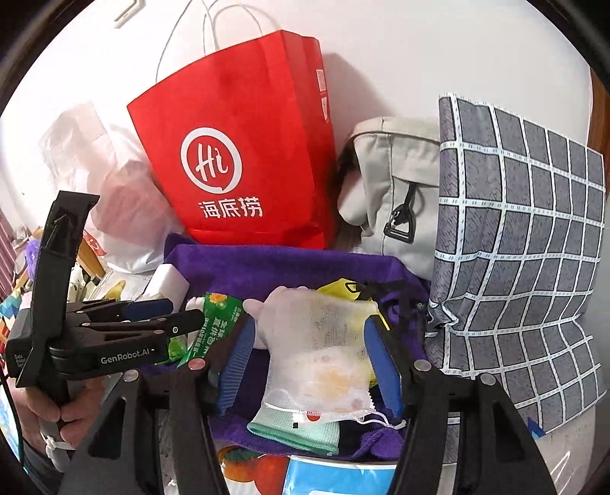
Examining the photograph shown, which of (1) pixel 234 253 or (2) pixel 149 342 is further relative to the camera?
(1) pixel 234 253

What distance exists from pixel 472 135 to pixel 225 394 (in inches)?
8.28

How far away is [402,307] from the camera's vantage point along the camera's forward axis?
0.630ft

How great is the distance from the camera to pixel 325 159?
0.838 ft

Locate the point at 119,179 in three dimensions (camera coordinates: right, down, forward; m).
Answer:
(-0.297, -0.123, 0.261)

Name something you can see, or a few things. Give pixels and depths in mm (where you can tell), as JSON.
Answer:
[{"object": "mint-green cloth", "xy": [297, 430], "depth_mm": 137}, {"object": "beige bag", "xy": [393, 190], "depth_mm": 224}, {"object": "grey checked cushion", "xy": [526, 248]}, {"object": "white plastic bag", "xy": [114, 198], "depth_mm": 254}]

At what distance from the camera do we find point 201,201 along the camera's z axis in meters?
0.28

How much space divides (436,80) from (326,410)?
373 mm

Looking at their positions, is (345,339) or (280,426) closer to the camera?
(280,426)

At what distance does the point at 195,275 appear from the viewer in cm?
31.7

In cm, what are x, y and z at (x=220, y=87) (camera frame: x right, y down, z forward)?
(-8.5, -16.4, 16.8)

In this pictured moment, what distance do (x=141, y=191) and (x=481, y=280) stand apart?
458mm

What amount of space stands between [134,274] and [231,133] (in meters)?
0.34

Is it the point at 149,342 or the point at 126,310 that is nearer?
the point at 149,342

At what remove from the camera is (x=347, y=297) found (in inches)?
8.48

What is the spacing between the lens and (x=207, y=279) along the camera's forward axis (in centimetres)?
31.3

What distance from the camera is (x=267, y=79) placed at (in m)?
0.16

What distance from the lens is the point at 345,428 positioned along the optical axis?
13.6 cm
